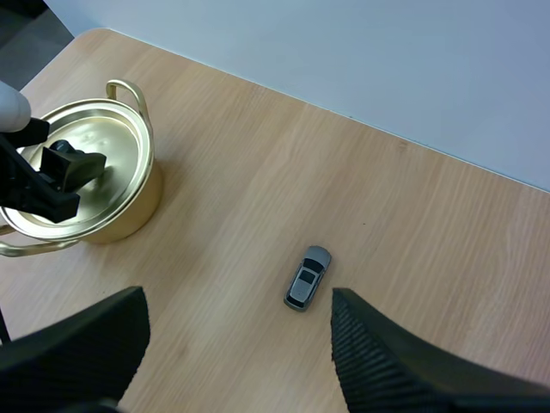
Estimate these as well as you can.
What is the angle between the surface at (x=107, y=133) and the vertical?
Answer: 80°.
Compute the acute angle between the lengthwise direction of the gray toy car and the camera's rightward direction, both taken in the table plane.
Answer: 63°.
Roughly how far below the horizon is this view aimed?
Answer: 64°.
